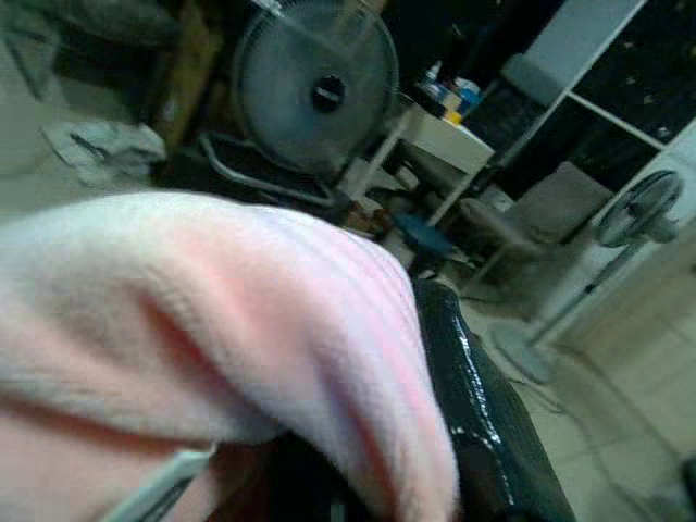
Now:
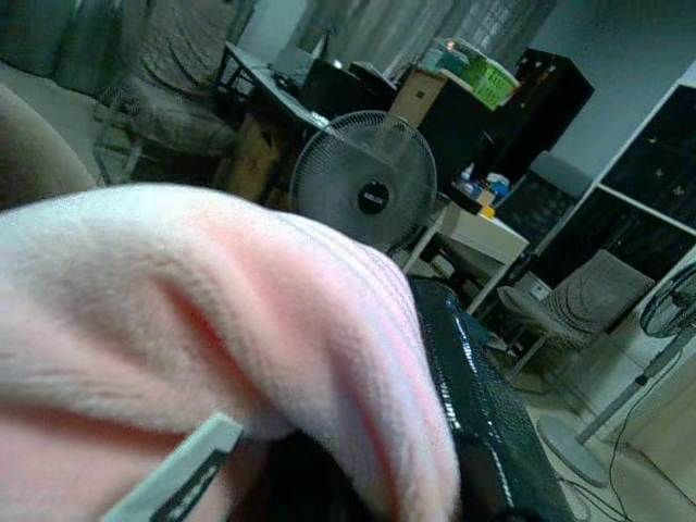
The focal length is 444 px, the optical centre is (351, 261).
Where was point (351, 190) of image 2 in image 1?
[303, 85]
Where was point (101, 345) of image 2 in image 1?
moved
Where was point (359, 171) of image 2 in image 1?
[312, 63]
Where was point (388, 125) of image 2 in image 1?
[347, 9]
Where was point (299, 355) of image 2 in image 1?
moved
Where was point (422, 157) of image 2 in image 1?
[383, 49]
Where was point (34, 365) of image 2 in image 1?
moved
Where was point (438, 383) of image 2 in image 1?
on the gripper
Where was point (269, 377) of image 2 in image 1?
moved
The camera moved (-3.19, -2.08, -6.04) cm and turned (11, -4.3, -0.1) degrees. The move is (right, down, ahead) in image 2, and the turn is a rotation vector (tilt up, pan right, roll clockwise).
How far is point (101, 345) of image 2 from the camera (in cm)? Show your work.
Match in image 1: it moved, so can't triangulate
Depth ≈ 5.8 cm
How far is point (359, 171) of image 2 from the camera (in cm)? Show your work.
Match in image 1: (312, 63)
Lens distortion: small
Corrected for the turn = (312, 63) rotated by (-11, 4.3, 0.1) degrees = (347, 159)
Parallax in x = 347 − 359 = -12 px
Pixels from centre = 347 − 351 = -4 px
Depth = (focal length × move right − pixels from centre × move ahead) ÷ parallax = (444 × (-3.19) − (-4) × (-6.04)) ÷ (-12) = (-1416.36 − 24.16) ÷ (-12) = -1440.52 ÷ (-12) = 120.0 cm
